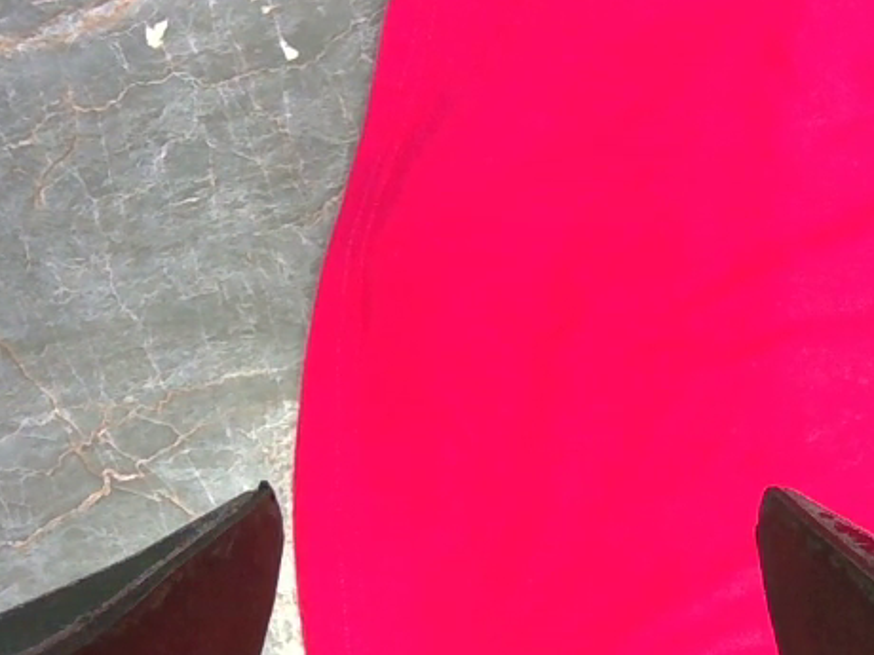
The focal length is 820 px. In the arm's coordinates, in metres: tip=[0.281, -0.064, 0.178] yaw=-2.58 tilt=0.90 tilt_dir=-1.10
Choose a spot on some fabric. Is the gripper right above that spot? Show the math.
Fabric: pixel (838, 224)
Spot straight below the gripper: (473, 463)
Gap right in the image ≈ 0.146 m
Gap up in the image ≈ 0.093 m
Image right, in the arm's axes = (cos(yaw), sin(yaw)) = (cos(-2.58), sin(-2.58)) = (-0.846, -0.533)
Image up, in the arm's axes = (-sin(yaw), cos(yaw)) = (0.533, -0.846)
Move = gap right * image right + gap up * image up = 0.146 * (-0.846, -0.533) + 0.093 * (0.533, -0.846) = (-0.074, -0.156) m
New position = tip + move = (0.281, -0.064) + (-0.074, -0.156) = (0.207, -0.220) m
Length of the move = sqrt((-0.074)^2 + (-0.156)^2) = 0.173 m
Lined up (within 0.02 m)? 0.173 >= 0.02, so no
